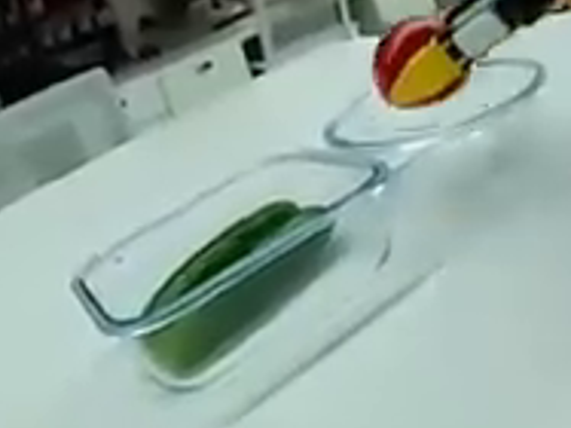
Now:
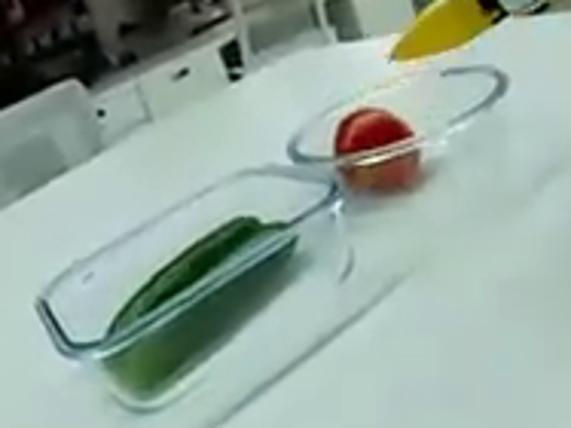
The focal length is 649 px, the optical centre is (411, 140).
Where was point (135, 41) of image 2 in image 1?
[156, 34]
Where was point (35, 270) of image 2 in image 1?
[63, 254]
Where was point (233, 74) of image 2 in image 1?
[255, 69]
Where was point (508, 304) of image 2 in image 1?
[548, 287]
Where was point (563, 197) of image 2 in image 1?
out of view
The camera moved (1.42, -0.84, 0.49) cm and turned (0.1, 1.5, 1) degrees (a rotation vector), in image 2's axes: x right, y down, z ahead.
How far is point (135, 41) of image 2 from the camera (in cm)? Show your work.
Same point in image 1: (156, 34)
Lens distortion: too large to triangulate
Depth by eye ≈ 400.9 cm
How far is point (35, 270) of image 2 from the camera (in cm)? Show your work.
Same point in image 1: (63, 254)
Lens distortion: too large to triangulate
Depth by eye ≈ 60.0 cm
